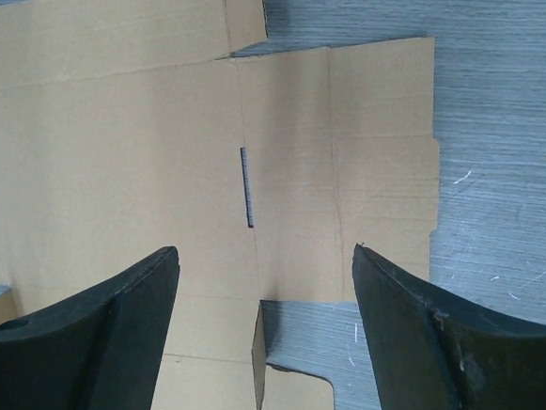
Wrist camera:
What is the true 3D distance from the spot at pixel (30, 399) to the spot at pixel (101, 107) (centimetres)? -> Approximately 26 centimetres
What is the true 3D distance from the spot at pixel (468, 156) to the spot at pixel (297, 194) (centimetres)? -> Approximately 11 centimetres
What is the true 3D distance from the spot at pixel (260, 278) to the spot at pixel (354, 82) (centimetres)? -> Approximately 16 centimetres
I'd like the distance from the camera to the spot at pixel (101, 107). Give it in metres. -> Approximately 0.28 metres
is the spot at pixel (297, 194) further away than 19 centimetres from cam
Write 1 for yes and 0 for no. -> 1
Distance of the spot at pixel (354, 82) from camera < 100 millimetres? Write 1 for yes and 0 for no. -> 0
